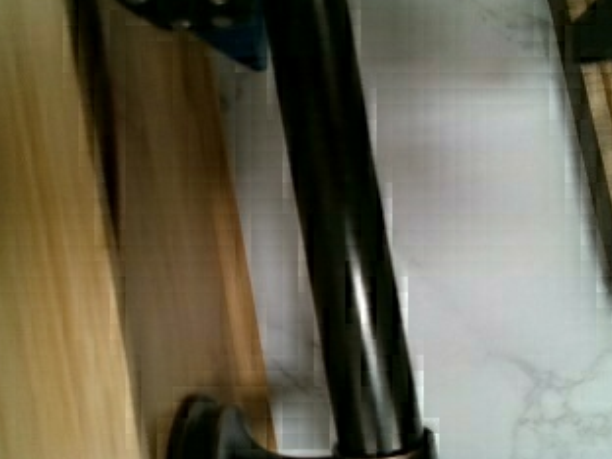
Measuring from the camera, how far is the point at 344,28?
0.485 ft

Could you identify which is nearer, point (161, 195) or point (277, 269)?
point (161, 195)

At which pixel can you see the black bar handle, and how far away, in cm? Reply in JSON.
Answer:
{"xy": [346, 250], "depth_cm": 14.5}

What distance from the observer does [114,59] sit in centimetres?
13.5

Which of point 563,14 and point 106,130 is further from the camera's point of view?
point 563,14

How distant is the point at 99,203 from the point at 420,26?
0.534 ft

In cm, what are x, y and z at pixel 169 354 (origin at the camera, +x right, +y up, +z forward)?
(-3.2, -2.9, 14.3)

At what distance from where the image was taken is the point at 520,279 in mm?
228

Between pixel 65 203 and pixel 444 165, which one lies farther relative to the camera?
pixel 444 165

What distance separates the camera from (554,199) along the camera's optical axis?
0.23 metres

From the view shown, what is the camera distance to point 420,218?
233 millimetres

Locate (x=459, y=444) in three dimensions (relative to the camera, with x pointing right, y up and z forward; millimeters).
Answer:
(58, -82, 232)

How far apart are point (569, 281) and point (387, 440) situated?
0.386 ft

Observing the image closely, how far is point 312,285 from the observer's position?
0.15 meters

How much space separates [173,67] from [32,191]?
0.281 feet

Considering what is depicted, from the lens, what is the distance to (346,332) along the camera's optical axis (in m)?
0.14

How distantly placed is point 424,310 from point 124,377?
14.6 centimetres

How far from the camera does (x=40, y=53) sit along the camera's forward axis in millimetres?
111
